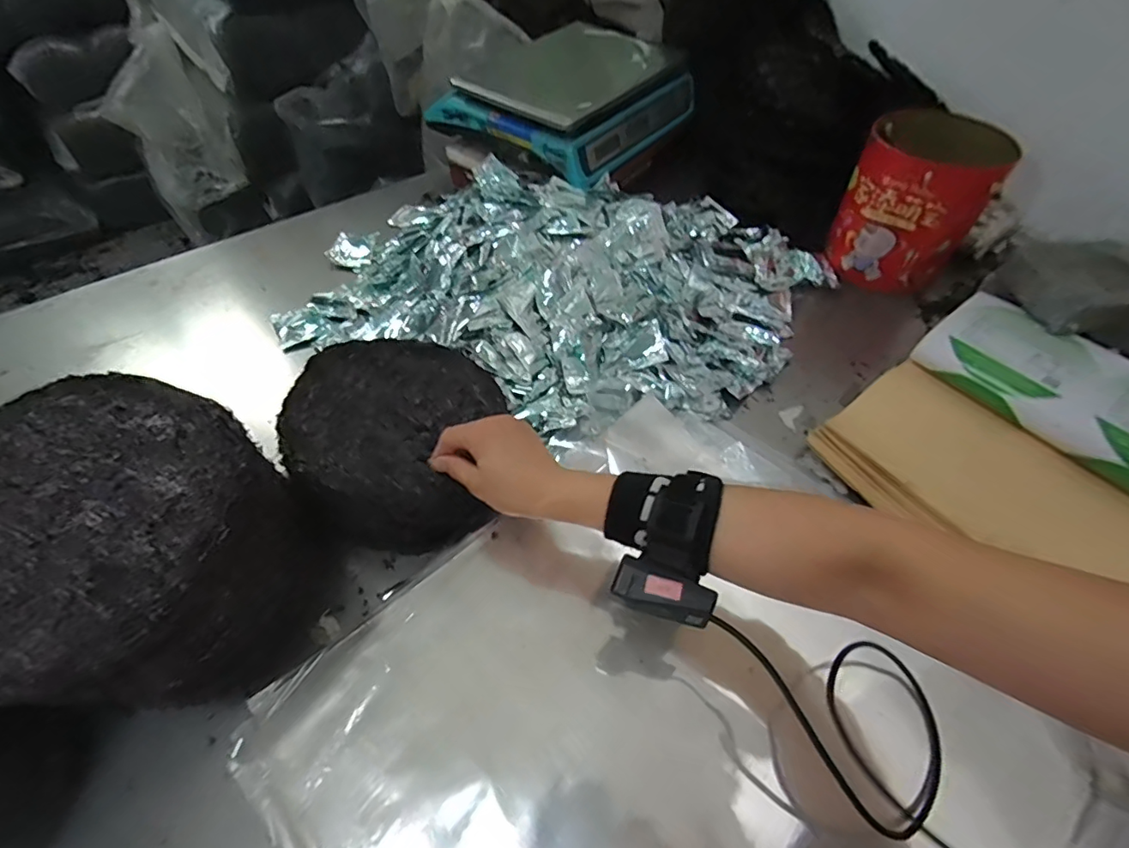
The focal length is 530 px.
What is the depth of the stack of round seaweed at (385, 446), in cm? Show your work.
Edge pixels: (278, 413), (507, 413)
True size: about 23.4 cm
Size in pixels = 507 - 278 = 229 px
Depth = focal length * true size / size in pixels = 530 * 23.4 / 229 = 54.2 cm
